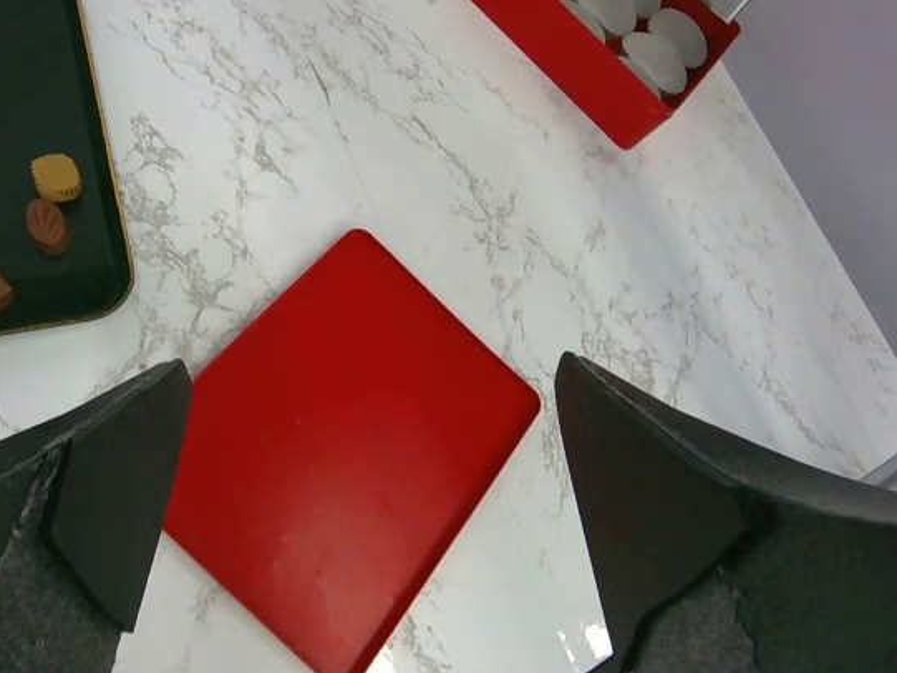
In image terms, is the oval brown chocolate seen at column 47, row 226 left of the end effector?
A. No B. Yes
B.
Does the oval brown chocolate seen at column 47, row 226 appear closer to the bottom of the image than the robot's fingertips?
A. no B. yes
A.
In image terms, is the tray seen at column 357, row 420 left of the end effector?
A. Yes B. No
A.
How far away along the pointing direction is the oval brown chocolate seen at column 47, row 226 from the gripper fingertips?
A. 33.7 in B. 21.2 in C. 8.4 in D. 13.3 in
C.
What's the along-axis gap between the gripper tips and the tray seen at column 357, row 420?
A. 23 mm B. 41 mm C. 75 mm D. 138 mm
D.
